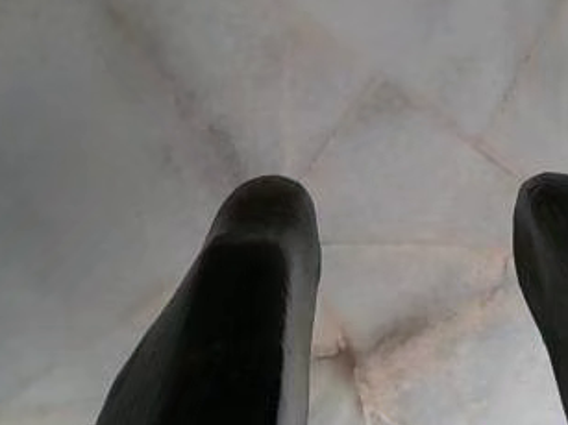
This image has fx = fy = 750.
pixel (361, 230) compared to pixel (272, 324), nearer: Pixel (272, 324).
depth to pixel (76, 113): 67.3 cm.
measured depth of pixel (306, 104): 67.3 cm.
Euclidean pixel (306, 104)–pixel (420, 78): 10.9 cm.
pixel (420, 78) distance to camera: 67.5 cm.
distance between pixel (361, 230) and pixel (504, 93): 18.5 cm.
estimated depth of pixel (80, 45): 67.7 cm.
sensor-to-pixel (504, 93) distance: 67.4 cm.
